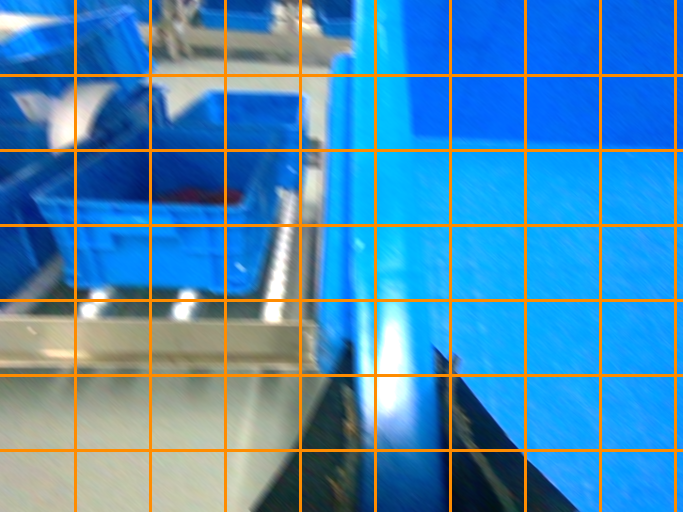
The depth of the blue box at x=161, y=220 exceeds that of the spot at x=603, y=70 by 14.0 in.
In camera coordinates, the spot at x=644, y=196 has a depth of 12.1 in.
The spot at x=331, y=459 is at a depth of 2.6 in.
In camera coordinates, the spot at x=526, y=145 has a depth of 12.7 in.
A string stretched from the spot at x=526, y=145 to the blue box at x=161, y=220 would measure 20.3 in.
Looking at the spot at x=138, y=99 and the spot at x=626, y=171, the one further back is the spot at x=138, y=99.
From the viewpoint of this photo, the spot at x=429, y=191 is 11.8 in away.
